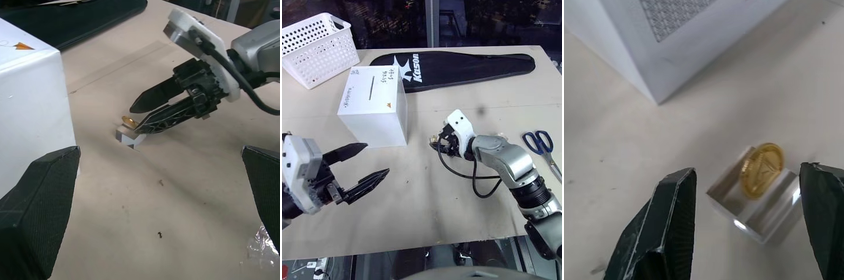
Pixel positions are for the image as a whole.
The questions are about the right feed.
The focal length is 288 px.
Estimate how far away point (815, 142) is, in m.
0.140
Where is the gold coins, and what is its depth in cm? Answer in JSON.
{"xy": [762, 170], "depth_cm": 12.5}
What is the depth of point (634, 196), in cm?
13.9
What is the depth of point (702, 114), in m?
0.160
